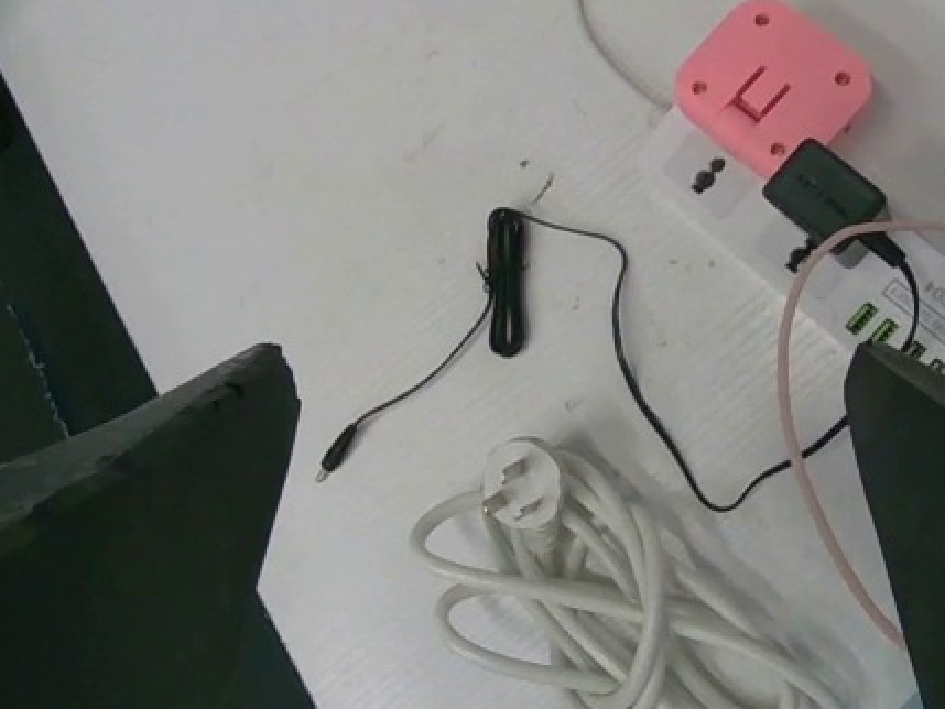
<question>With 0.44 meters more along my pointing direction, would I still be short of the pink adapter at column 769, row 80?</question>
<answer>no</answer>
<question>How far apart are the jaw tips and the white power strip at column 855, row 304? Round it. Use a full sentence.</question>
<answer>Distance from the claw tips to the white power strip at column 855, row 304 is estimated at 23 centimeters.</answer>
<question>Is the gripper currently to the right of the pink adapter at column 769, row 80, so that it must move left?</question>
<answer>no</answer>
